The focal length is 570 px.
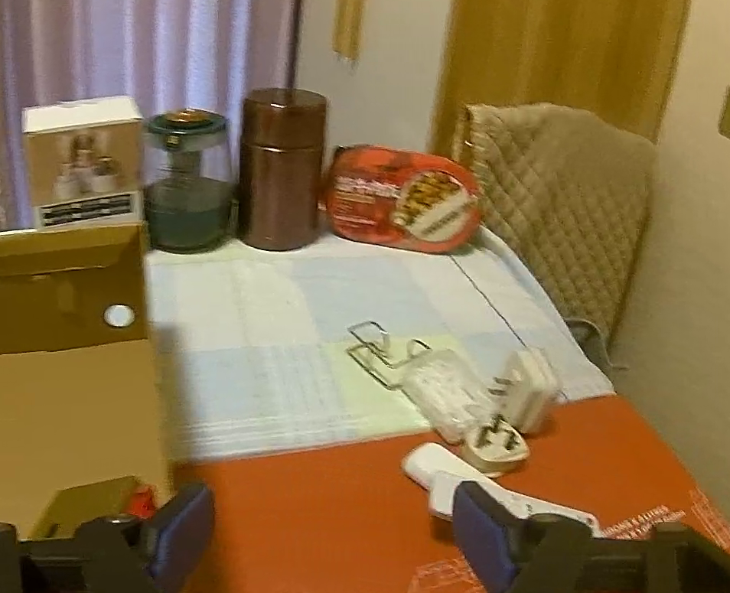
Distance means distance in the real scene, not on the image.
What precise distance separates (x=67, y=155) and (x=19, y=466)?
13.58 inches

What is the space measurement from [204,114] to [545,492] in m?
0.563

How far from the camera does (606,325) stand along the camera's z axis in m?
1.082

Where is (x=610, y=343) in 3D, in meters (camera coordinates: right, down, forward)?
(0.547, 0.096, 1.192)

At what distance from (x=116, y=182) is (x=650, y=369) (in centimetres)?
104.0

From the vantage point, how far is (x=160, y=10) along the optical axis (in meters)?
1.298

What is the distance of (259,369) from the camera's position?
534 millimetres

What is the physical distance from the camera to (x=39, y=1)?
1.144m

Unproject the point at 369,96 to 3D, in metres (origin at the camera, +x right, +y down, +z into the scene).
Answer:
(0.011, -0.389, 1.063)

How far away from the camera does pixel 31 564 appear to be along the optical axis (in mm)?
78

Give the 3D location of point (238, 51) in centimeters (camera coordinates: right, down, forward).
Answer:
(-34.4, -69.2, 147.6)

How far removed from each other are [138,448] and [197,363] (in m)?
0.121

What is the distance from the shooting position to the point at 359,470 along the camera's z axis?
0.445 m

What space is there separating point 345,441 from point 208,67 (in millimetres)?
1264

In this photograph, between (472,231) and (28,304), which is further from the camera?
(472,231)

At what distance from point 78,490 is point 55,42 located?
133.5 centimetres

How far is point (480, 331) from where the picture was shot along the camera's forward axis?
2.106 feet

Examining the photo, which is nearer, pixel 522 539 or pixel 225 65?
pixel 522 539

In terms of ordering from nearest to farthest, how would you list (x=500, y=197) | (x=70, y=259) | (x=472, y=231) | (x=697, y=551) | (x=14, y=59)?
1. (x=697, y=551)
2. (x=70, y=259)
3. (x=472, y=231)
4. (x=500, y=197)
5. (x=14, y=59)

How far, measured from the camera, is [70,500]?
35.1 cm

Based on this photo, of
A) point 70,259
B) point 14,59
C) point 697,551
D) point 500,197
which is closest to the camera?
point 697,551

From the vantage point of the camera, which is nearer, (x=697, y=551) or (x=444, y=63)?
(x=697, y=551)

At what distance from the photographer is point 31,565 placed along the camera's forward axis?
0.078m
